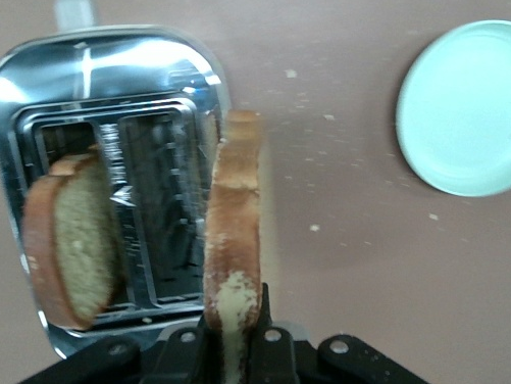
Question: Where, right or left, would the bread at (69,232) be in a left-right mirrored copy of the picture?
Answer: Right

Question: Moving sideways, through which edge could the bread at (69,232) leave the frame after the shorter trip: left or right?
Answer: Left

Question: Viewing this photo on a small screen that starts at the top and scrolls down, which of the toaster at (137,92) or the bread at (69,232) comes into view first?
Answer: The toaster

